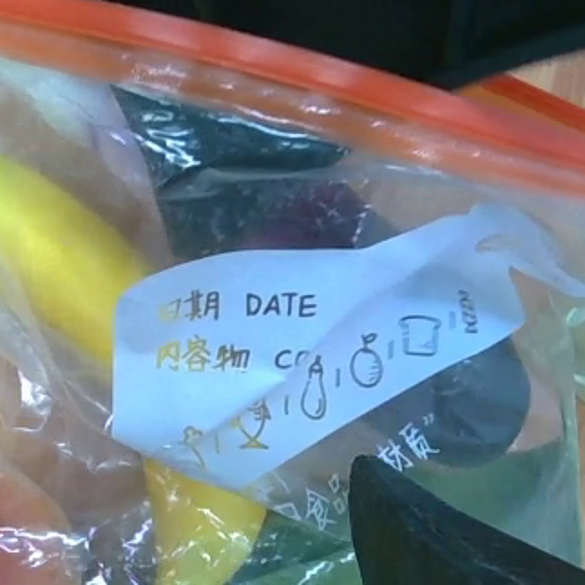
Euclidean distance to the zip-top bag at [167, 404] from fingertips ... 19 millimetres
